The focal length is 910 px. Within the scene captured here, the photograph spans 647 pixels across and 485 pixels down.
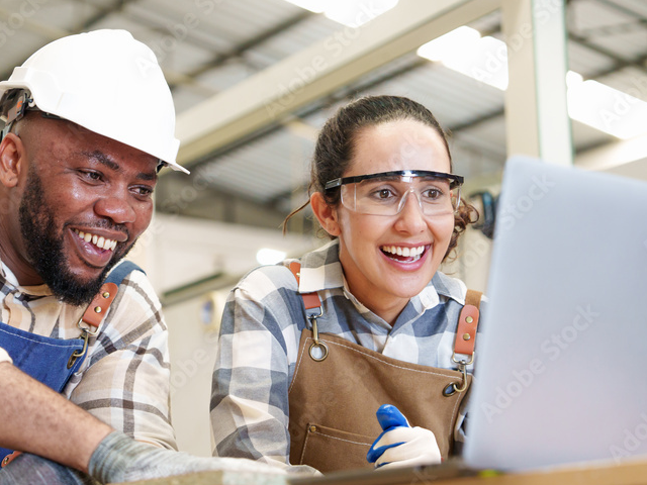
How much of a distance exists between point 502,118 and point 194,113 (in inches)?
292

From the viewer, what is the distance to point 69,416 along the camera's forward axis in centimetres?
125

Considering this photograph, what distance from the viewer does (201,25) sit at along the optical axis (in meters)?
9.86

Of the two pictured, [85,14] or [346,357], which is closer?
[346,357]

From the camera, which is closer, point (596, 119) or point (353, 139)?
point (353, 139)

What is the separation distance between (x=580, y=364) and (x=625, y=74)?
353 inches

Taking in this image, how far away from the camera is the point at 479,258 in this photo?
3302 mm

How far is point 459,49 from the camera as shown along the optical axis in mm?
8868

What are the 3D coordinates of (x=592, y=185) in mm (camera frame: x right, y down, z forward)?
(262, -56, 911)

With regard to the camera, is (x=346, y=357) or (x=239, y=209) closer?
(x=346, y=357)

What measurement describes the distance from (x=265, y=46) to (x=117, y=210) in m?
8.27

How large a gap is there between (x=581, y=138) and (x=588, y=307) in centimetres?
1036

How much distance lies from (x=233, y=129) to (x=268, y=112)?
0.73 feet

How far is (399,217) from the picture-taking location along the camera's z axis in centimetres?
187

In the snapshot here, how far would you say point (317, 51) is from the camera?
3.31m

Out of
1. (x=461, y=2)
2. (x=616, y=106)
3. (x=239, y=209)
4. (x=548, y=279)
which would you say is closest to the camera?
(x=548, y=279)

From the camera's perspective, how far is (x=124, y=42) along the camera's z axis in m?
1.89

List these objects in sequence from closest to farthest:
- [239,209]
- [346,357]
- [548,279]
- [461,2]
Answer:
[548,279]
[346,357]
[461,2]
[239,209]

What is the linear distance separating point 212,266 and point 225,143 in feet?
32.4

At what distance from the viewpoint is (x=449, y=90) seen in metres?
10.0

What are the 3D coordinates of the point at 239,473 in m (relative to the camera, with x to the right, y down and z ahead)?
(-0.09, 0.25, 0.97)

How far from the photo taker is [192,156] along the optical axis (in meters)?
3.87

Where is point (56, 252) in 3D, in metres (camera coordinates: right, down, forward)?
(-0.52, 0.02, 1.75)
